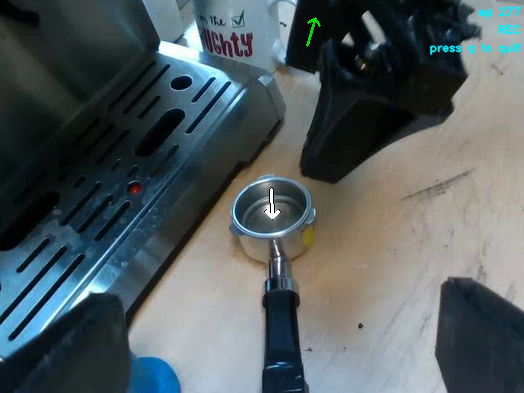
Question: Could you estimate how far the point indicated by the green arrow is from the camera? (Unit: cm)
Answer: about 26.8 centimeters

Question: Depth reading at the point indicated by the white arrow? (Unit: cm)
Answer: about 39.1 centimeters

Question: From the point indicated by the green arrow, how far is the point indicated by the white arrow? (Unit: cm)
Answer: about 16.5 centimeters

